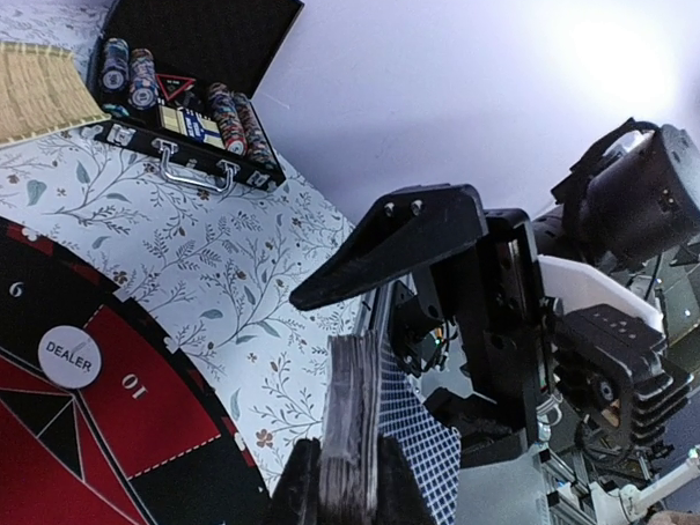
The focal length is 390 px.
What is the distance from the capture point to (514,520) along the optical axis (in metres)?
0.490

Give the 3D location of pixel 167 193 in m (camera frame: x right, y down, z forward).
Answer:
(-0.203, -0.076, 0.401)

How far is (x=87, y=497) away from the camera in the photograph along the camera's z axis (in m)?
0.174

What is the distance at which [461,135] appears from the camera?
683mm

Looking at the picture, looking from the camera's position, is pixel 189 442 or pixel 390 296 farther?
pixel 390 296

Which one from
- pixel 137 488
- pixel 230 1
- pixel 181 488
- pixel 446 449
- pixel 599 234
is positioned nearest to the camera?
pixel 446 449

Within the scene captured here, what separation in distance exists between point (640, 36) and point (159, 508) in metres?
0.940

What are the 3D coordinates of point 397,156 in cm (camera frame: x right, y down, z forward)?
(8.9, -19.8, 71.9)

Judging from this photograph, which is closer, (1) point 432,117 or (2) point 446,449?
(2) point 446,449

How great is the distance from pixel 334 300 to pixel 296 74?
64.3 centimetres

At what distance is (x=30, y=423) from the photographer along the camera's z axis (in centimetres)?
17.3

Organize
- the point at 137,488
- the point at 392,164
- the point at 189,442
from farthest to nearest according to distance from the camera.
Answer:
the point at 392,164 → the point at 189,442 → the point at 137,488

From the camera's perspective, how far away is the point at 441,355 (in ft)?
2.082

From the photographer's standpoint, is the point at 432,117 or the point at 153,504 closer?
the point at 153,504

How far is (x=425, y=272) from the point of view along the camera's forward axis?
0.643 ft

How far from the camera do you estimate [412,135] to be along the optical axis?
0.697 meters

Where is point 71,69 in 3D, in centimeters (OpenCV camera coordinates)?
(-30.9, -21.2, 32.5)

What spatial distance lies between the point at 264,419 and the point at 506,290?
24.5 centimetres

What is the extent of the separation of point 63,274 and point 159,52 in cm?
40.6

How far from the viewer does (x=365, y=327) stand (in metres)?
0.539

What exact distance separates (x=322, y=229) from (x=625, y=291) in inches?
20.69

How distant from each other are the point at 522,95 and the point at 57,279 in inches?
28.77

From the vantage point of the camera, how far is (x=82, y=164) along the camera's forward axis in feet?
1.064
